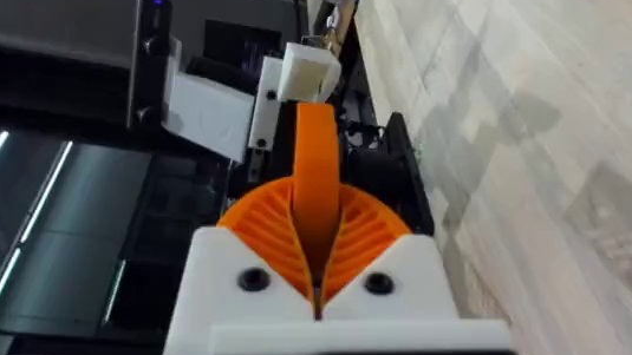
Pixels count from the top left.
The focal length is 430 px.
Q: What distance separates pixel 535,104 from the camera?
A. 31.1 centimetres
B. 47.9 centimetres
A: A.
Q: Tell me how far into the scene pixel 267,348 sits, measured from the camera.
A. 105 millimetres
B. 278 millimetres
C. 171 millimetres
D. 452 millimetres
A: A.
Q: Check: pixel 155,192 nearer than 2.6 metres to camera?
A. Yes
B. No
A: B.
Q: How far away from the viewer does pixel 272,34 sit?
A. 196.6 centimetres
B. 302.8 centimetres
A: A.
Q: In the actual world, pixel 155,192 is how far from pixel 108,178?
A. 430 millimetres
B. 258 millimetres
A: A.
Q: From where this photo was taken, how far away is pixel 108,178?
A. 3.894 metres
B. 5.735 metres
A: A.
